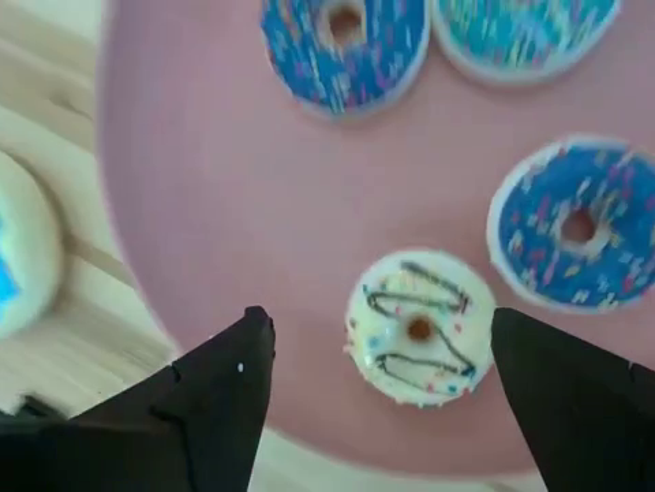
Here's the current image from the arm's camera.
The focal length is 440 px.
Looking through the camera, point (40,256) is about 17.0 cm away.
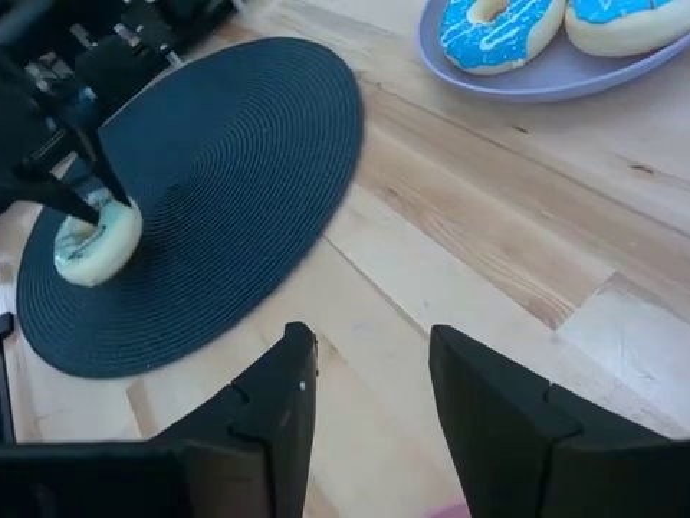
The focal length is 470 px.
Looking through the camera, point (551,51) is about 31.8 cm away.
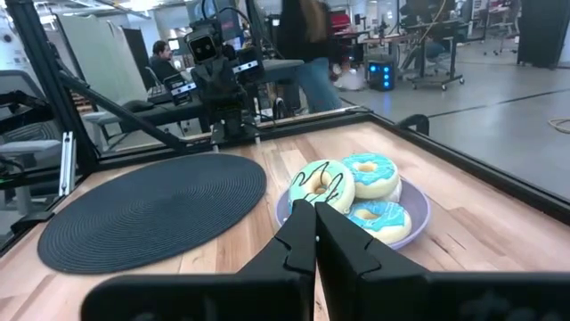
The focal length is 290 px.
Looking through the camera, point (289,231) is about 7.9 cm away.
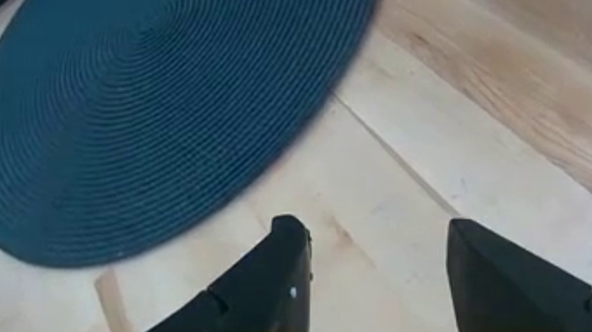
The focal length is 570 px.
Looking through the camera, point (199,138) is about 34.3 cm away.
